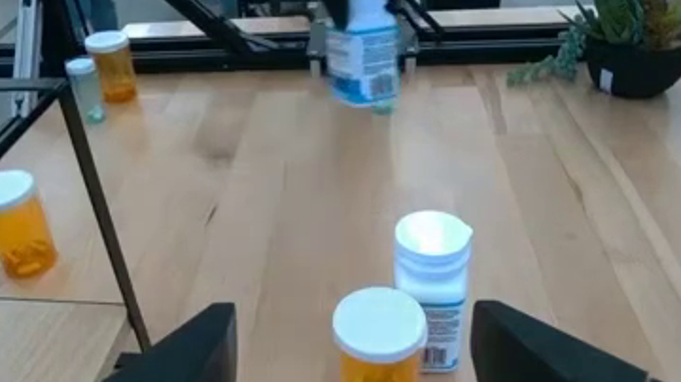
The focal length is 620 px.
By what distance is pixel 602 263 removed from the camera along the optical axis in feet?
1.382

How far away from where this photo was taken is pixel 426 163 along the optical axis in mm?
540

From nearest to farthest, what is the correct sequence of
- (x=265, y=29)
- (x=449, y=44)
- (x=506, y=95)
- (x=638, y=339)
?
(x=638, y=339) → (x=506, y=95) → (x=449, y=44) → (x=265, y=29)

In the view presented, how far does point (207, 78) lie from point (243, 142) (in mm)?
173

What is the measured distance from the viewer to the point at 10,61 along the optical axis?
2.469 ft

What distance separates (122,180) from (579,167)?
395 mm

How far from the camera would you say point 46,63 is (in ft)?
2.394

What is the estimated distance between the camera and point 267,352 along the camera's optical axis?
0.363 metres

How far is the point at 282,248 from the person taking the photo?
17.61 inches

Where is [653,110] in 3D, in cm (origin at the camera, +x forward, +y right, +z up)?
(60.2, 29.8, 7.6)

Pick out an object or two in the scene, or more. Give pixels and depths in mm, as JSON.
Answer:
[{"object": "white cap", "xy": [381, 320], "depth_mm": 292}, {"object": "white bottle", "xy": [434, 288], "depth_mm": 315}]

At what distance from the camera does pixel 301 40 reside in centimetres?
76.6

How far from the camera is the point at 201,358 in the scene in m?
0.079

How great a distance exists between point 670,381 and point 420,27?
52.7 cm

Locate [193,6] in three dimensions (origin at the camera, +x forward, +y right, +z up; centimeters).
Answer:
(70.5, -16.9, 21.1)

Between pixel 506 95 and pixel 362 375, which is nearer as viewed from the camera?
pixel 362 375

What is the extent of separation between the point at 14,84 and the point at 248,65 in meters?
0.486

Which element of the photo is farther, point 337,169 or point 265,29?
point 265,29
